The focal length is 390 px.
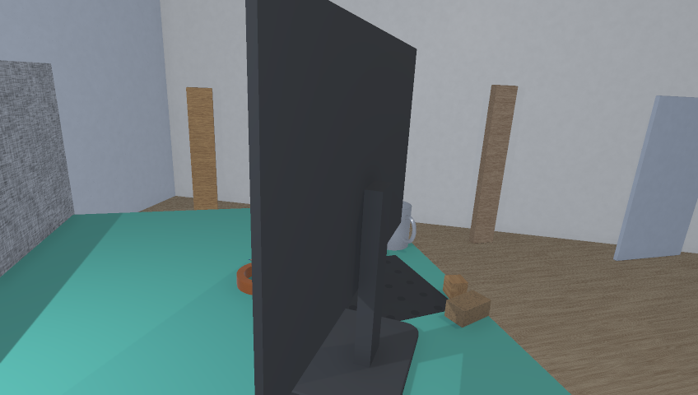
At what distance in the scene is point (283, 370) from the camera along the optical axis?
0.343 metres

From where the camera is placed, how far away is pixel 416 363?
2.002 feet

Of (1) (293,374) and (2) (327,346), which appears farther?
(2) (327,346)

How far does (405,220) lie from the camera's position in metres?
1.004

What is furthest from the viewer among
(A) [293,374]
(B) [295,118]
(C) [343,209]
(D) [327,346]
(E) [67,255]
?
(E) [67,255]

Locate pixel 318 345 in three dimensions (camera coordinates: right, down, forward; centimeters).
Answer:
(-3.3, 15.9, 42.3)

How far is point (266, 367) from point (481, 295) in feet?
1.785

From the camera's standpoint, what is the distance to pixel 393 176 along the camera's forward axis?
69.2 centimetres

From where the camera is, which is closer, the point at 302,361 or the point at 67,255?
the point at 302,361

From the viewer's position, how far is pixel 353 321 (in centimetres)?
69.0

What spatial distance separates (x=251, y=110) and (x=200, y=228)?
930 mm

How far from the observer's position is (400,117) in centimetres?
67.6

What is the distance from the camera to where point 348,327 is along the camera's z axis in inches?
26.43

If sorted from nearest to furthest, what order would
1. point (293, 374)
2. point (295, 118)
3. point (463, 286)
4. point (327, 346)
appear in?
point (295, 118) → point (293, 374) → point (327, 346) → point (463, 286)

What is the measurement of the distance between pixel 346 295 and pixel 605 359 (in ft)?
6.840

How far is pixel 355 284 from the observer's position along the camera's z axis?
538mm

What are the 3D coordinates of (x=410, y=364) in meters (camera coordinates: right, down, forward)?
(0.093, 0.254, 0.597)

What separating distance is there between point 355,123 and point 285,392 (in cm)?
28.0

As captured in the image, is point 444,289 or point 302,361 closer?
point 302,361

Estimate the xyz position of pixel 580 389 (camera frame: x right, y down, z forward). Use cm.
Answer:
(104.5, 86.7, 177.3)

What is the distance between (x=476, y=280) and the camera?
273.0cm

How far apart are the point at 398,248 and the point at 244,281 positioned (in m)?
0.414

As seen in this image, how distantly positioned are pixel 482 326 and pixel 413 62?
0.497m
